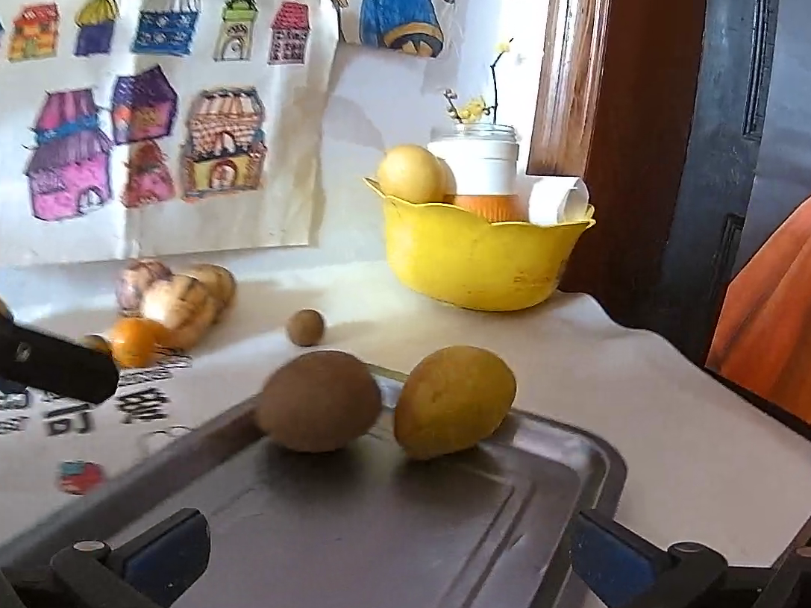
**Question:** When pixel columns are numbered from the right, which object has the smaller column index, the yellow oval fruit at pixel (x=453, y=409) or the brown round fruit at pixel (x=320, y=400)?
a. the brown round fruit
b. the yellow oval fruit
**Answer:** b. the yellow oval fruit

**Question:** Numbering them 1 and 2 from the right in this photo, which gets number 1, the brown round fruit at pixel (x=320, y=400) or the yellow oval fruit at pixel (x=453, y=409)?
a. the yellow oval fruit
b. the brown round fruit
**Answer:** a. the yellow oval fruit

